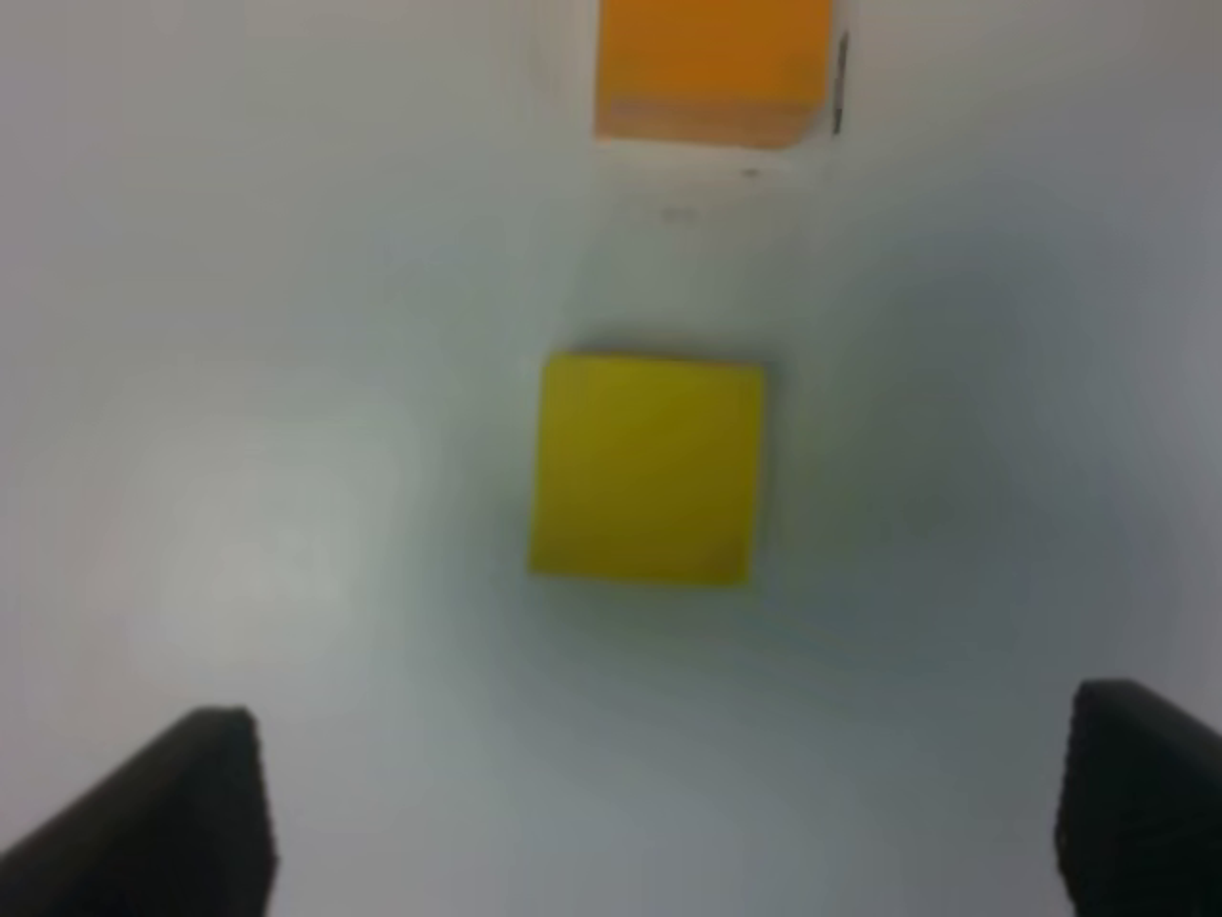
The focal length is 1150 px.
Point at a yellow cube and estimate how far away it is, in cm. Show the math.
Position in the image: (650, 469)
Edge pixels: (535, 459), (762, 477)
Span in pixels = √((762 − 535)² + (477 − 459)²) = 228 px
Real span ≈ 4.0 cm
Depth = focal length × real span ÷ span in pixels = 1150 × 4.0 ÷ 228 = 20.2 cm
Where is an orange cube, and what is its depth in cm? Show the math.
Position in the image: (716, 65)
Edge pixels: (596, 74), (829, 74)
Span in pixels = 829 − 596 = 233 px
Real span ≈ 3.9 cm
Depth = focal length × real span ÷ span in pixels = 1150 × 3.9 ÷ 233 = 19.2 cm
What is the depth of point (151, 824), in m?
0.09
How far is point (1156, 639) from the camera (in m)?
0.24
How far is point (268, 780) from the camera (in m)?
0.23
